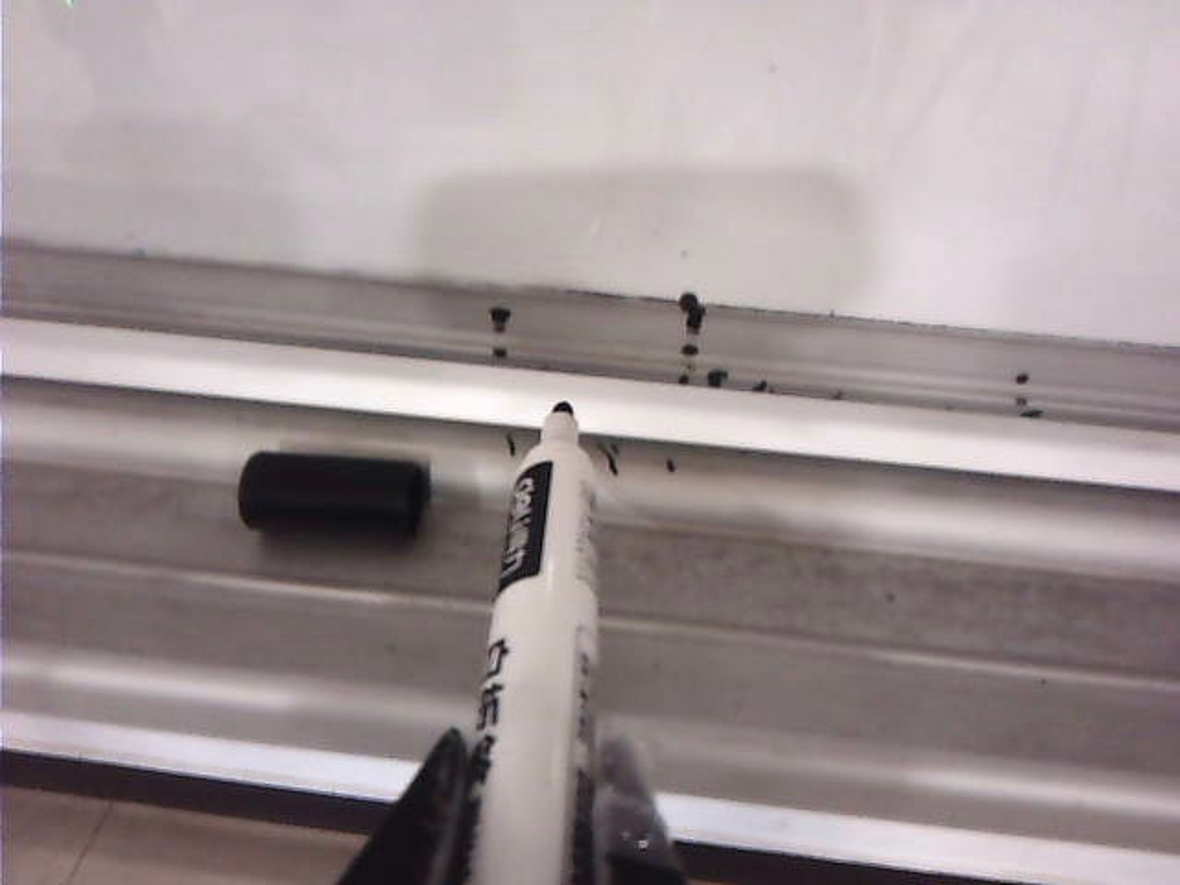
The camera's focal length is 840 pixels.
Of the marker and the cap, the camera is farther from the cap.
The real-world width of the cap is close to 14mm.
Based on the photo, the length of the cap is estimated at 35mm.
